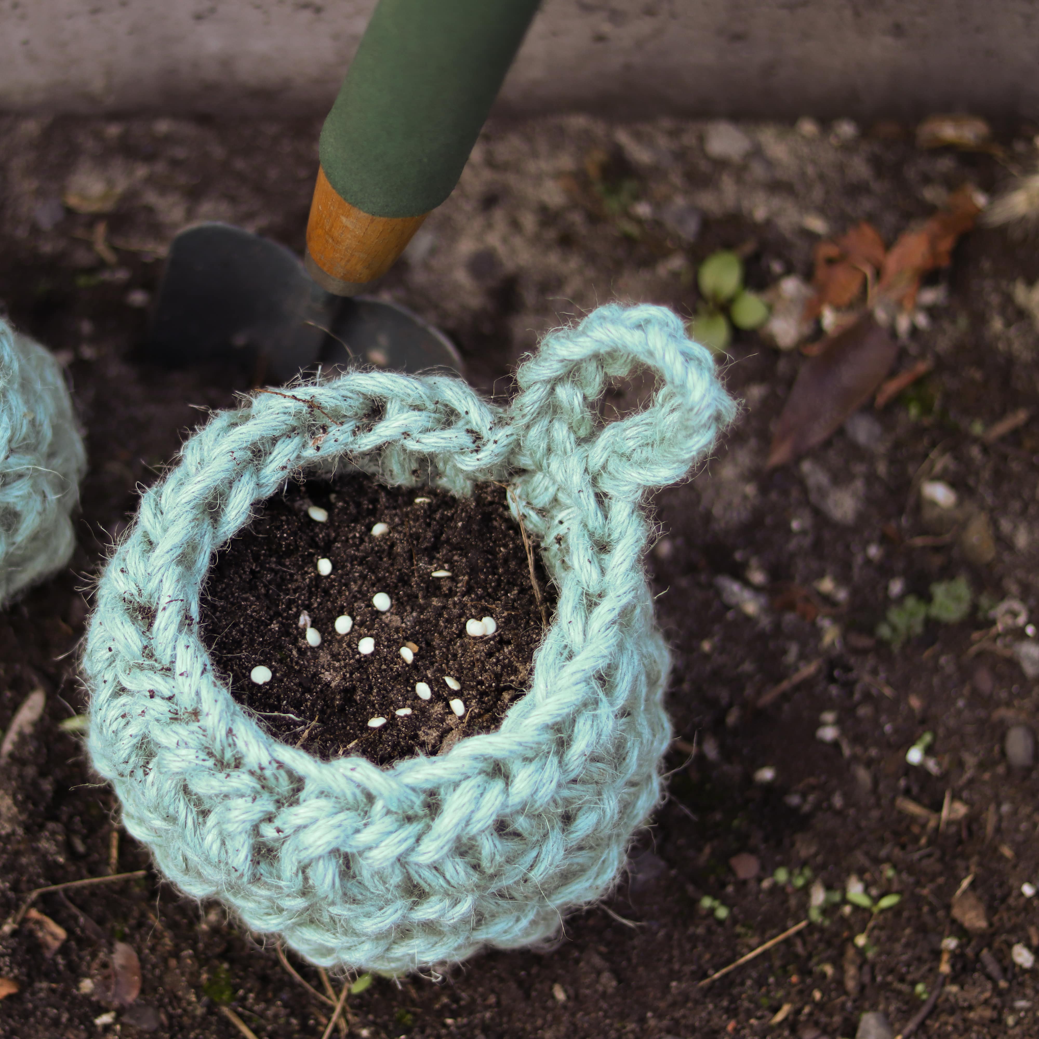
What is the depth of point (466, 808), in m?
0.491
